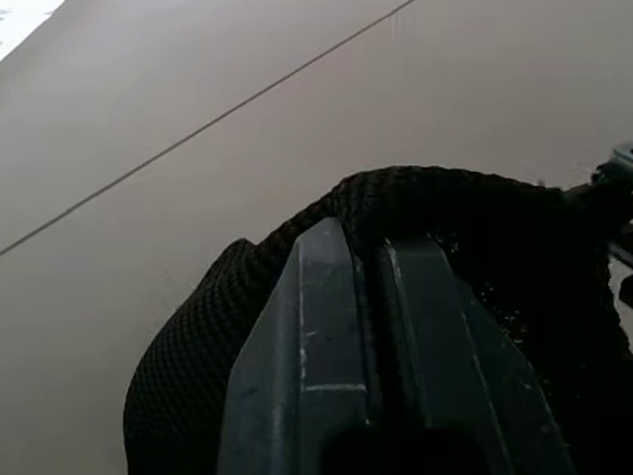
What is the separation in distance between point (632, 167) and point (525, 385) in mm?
133

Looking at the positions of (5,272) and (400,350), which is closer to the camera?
(400,350)

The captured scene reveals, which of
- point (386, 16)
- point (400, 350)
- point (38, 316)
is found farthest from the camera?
point (386, 16)

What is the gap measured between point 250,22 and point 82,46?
0.357ft

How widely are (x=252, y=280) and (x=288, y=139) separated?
209 mm

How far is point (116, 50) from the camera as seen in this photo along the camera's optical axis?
0.345 metres

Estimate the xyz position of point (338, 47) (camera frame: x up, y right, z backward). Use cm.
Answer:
(12.2, 1.5, -38.9)

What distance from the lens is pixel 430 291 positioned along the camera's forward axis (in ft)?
0.245

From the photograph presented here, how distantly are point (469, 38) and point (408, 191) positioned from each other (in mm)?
366

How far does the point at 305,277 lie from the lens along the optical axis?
0.249 ft

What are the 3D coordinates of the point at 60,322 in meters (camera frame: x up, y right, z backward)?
(-0.031, -0.094, -0.226)

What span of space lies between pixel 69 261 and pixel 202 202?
0.207ft

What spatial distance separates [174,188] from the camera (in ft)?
0.918

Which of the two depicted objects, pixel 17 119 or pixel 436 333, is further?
pixel 17 119

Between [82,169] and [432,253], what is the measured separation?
23.1cm

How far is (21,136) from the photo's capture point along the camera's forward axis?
284 mm

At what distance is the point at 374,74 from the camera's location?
374 mm

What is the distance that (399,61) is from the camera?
38.9 centimetres

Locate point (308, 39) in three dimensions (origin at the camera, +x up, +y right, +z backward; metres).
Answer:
(0.127, -0.004, -0.389)

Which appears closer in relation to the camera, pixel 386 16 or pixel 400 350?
pixel 400 350

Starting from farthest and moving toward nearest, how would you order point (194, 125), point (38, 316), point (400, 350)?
point (194, 125) > point (38, 316) > point (400, 350)

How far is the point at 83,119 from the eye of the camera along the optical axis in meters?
0.301

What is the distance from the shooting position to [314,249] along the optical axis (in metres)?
0.083
